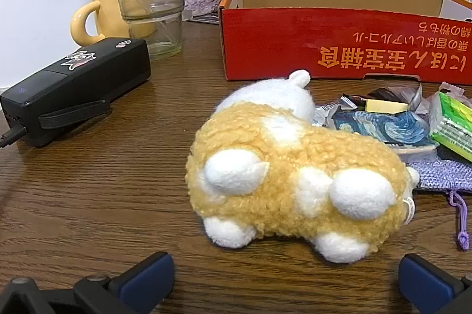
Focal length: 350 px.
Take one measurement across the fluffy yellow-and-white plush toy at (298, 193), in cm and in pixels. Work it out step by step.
True span ≈ 9.2 cm
Opposite edges: (212, 114), (367, 256)
Apparent span = √((367 − 212)² + (256 − 114)²) = 210 px
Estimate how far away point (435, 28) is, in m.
0.286
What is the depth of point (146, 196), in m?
0.194
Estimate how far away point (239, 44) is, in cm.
28.1
